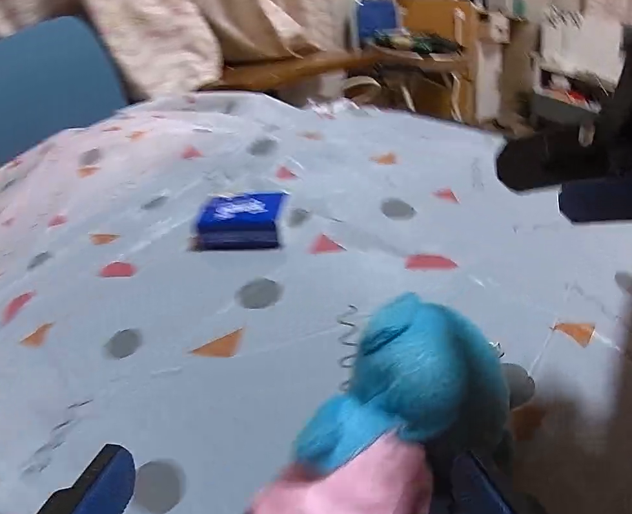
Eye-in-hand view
camera range to the patterned tablecloth at [167, 283]	29.6 cm
estimated depth of the pink dress at [361, 464]	11.5 cm
the spot at pixel [563, 508] depth	12.7 cm
the spot at pixel [47, 60] range from camera	70.7 cm
